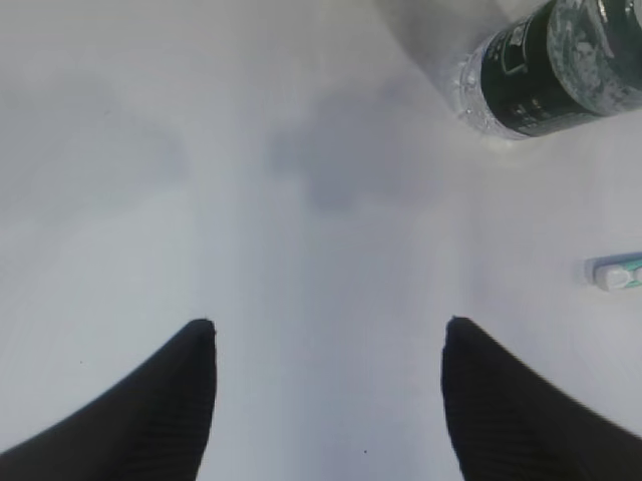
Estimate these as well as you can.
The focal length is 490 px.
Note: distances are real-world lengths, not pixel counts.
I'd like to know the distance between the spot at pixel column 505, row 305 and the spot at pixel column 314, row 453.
The distance from the spot at pixel column 505, row 305 to the spot at pixel column 314, row 453 is 139 millimetres.
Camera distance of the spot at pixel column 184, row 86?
Along the camera's viewing axis, the spot at pixel column 184, row 86 is 256 millimetres out.
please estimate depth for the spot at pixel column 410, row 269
Measured from the camera, the spot at pixel column 410, row 269 is 283 millimetres away.
